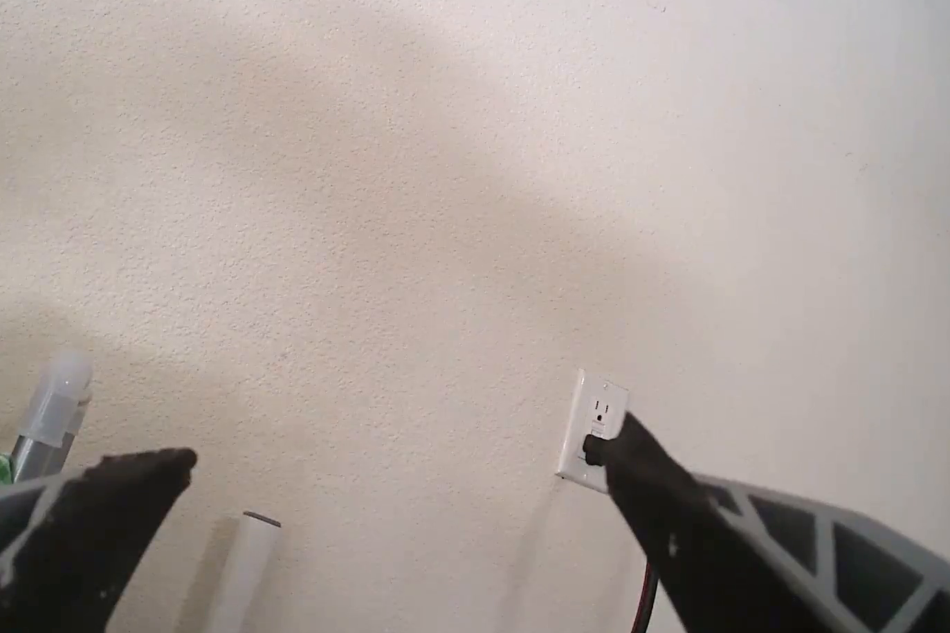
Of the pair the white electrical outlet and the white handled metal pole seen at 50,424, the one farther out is the white electrical outlet.
